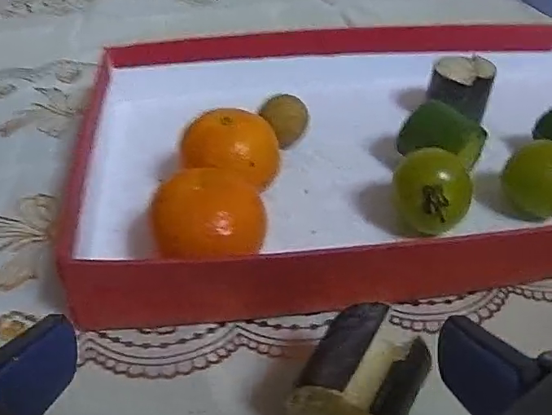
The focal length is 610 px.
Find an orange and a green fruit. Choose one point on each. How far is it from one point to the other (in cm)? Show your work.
Orange: at (204, 211), depth ≈ 20.8 cm
Green fruit: at (431, 182), depth ≈ 22.5 cm
Offset across the image ≈ 8.5 cm
Depth offset = 22.5 - 20.8 = 1.7 cm
Total distance = sqrt(offset across the image^2 + depth offset^2) = sqrt(8.5^2 + 1.7^2) = 8.7 cm
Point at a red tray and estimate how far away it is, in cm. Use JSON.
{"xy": [367, 255], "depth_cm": 19.0}
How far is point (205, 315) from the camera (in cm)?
20.1
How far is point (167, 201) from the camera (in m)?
0.212
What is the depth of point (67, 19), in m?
0.478
